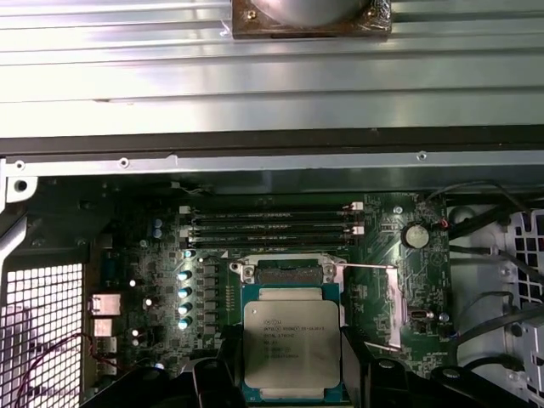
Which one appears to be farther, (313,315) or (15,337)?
(15,337)

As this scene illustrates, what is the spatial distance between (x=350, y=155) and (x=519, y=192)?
8.66 inches

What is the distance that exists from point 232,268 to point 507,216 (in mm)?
256

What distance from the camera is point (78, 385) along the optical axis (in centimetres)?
25.6

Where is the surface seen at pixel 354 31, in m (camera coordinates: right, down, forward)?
(0.080, -0.170, 0.320)

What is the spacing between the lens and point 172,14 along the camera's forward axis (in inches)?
13.17

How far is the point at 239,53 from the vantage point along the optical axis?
0.329 m

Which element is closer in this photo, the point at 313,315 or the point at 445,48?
the point at 313,315

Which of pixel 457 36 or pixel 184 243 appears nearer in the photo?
pixel 184 243

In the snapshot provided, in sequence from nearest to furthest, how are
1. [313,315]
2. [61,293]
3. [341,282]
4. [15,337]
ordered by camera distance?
[313,315] → [15,337] → [61,293] → [341,282]

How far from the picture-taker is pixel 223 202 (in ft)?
0.995

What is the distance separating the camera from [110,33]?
1.100 ft

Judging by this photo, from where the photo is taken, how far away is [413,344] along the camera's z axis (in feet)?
0.950

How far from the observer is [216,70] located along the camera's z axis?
329mm

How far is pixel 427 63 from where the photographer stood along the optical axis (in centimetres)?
32.1

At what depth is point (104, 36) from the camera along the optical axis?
33.5cm

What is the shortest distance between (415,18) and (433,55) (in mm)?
42

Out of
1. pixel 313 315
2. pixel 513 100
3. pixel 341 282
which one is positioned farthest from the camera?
pixel 513 100

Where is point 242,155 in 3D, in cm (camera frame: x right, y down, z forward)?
(-1.4, -2.5, 15.7)

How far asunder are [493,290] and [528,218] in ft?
0.238

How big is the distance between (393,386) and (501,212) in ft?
0.910

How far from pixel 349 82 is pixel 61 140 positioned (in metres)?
0.257

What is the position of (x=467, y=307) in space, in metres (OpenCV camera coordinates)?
(0.178, 0.090, 0.303)
